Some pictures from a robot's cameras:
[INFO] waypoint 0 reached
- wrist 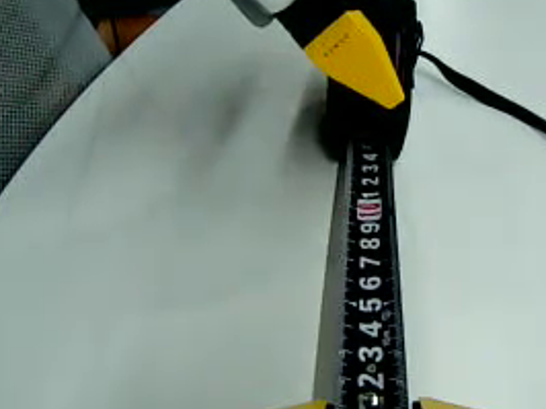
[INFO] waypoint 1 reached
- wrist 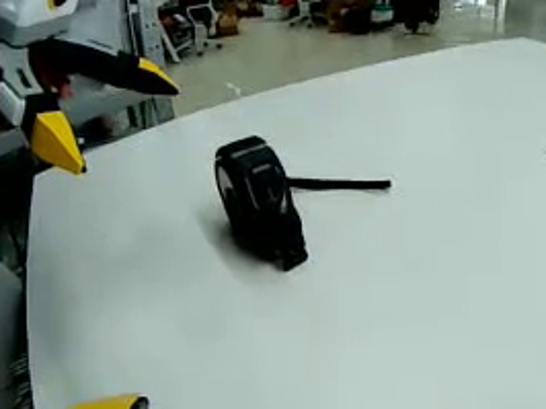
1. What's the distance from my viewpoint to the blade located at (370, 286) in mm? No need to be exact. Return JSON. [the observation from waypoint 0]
{"answer_mm": 147}
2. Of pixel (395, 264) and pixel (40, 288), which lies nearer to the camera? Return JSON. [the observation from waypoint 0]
{"answer": "pixel (395, 264)"}
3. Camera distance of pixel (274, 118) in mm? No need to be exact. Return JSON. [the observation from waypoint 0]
{"answer_mm": 276}
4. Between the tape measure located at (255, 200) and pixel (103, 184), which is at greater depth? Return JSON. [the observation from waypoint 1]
{"answer": "pixel (103, 184)"}
